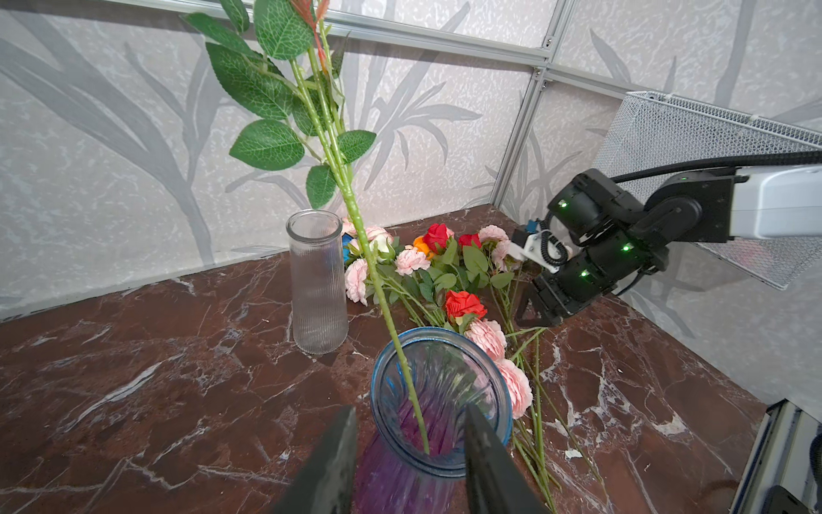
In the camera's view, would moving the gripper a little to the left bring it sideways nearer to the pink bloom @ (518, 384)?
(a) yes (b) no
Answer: b
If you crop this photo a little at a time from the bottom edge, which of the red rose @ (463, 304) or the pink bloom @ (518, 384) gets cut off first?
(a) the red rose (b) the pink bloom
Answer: b
